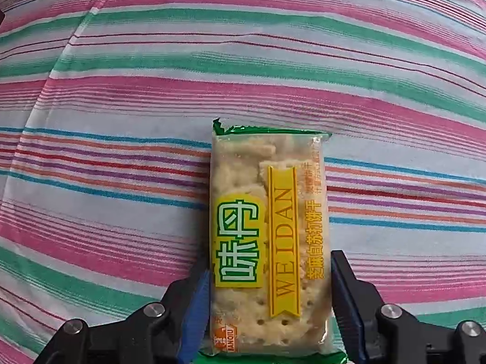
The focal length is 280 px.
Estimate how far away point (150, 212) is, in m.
0.135
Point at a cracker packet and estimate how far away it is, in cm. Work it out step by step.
Location: (271, 290)
Edge pixels: (211, 245), (328, 244)
Size in pixels = sqrt((328 - 211)^2 + (245 - 244)^2) = 117 px
Physical size: about 4.5 cm
Depth = focal length * physical size / size in pixels = 280 * 4.5 / 117 = 10.8 cm
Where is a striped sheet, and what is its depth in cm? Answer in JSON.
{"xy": [478, 174], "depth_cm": 13.8}
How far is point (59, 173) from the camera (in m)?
0.140
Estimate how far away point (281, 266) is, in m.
0.103
